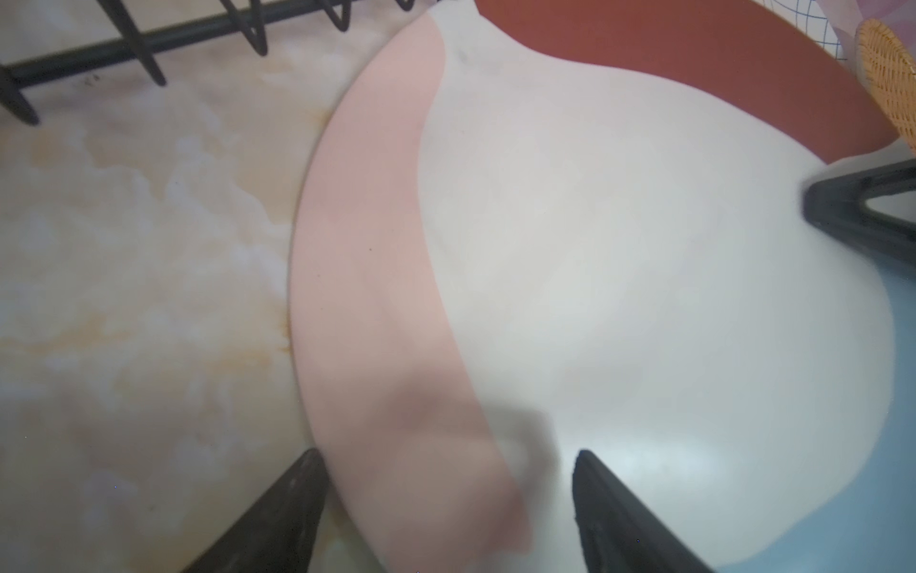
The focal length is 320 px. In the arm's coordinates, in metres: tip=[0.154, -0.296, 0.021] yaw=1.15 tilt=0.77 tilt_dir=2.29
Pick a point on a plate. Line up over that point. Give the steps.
Plate: at (567, 279)
Where the gripper would land: (430, 461)
Gap right in the image ≈ 0.049 m
Gap up in the image ≈ 0.057 m
Image right, in the arm's axes = (cos(yaw), sin(yaw)) = (cos(1.15), sin(1.15)) = (0.408, 0.913)
Image up, in the arm's axes = (-sin(yaw), cos(yaw)) = (-0.913, 0.408)
Move = gap right · image right + gap up · image up = 0.049 · (0.408, 0.913) + 0.057 · (-0.913, 0.408) = (-0.032, 0.068) m
New position = tip + move = (0.154, -0.296) + (-0.032, 0.068) = (0.122, -0.228) m
Distance to move = √((-0.032)² + 0.068²) = 0.075 m
Lined up before moving (within 0.02 m)? 0.075 ≥ 0.02, so no
